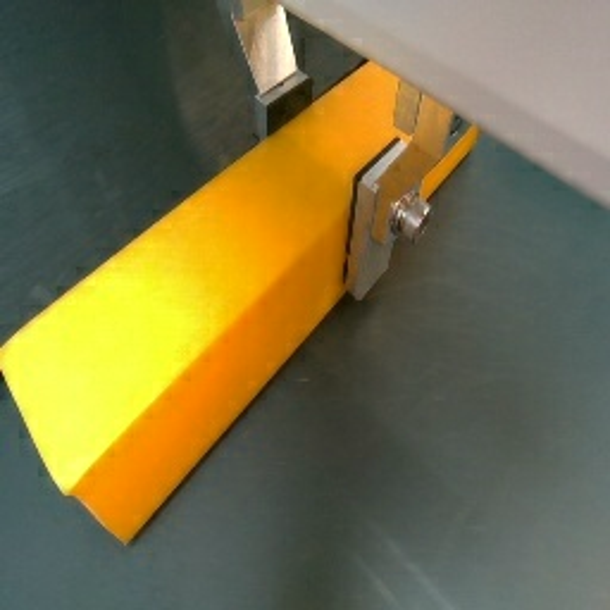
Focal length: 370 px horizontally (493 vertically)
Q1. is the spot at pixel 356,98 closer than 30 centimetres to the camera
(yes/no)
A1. yes

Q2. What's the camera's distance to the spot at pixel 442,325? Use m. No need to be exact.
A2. 0.14

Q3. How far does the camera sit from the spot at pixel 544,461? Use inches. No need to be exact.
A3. 5

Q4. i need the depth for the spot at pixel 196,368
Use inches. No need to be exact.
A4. 4

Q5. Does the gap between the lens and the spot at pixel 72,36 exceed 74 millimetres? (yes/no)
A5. yes

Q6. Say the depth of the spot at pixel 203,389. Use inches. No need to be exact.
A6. 4

